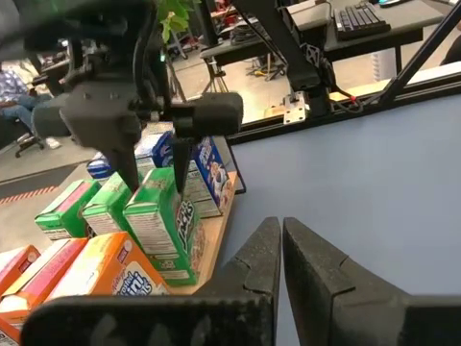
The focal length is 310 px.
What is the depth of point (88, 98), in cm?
22.4
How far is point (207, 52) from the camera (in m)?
1.098
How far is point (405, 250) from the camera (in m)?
0.367
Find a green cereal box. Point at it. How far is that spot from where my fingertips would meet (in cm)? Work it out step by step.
Where the fingertips would meet: pixel (281, 230), depth ≈ 11.0 cm
Green cereal box: pixel (160, 215), depth ≈ 31.4 cm
Ahead = object depth - fingertip depth = 31.4 - 11.0 = 20.4 cm
Right of the fingertips ≈ -10.2 cm
Down from the fingertips ≈ 2.1 cm
Distance = √(ahead² + right² + down²) = √(20.4² + (-10.2)² + 2.1²) = 22.9 cm
